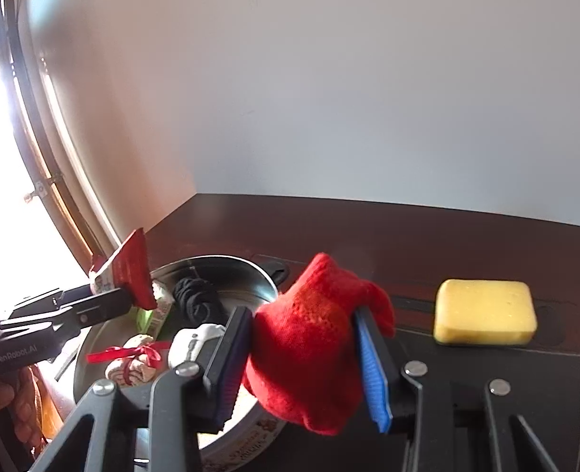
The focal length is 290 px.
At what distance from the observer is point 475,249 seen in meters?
0.346

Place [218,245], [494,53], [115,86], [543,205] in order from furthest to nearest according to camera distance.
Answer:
[115,86] → [218,245] → [543,205] → [494,53]

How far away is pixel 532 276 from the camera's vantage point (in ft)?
0.907

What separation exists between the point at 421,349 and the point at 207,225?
468 millimetres

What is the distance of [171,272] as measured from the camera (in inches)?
14.77

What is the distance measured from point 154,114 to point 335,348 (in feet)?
2.404

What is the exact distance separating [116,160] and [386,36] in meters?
0.898

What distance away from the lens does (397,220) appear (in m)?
0.443

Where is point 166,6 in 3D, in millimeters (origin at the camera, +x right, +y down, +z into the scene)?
(-259, -475, 431)

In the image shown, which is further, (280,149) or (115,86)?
(115,86)

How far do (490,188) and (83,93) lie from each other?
1.177m

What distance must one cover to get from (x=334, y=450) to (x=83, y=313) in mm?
222

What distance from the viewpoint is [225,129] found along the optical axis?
562mm

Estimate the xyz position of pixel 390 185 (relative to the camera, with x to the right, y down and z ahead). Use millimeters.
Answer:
(167, -85, 464)

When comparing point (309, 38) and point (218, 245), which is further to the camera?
point (218, 245)

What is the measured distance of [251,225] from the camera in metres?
0.543

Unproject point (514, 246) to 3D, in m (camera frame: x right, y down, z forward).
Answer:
(0.316, 0.015, 0.325)

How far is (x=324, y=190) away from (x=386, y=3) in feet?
1.138

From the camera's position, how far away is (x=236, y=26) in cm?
41.1

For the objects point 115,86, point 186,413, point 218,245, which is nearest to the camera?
point 186,413

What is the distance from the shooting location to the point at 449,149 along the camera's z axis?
0.376 m

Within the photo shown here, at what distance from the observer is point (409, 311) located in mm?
302

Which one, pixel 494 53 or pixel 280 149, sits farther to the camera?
pixel 280 149
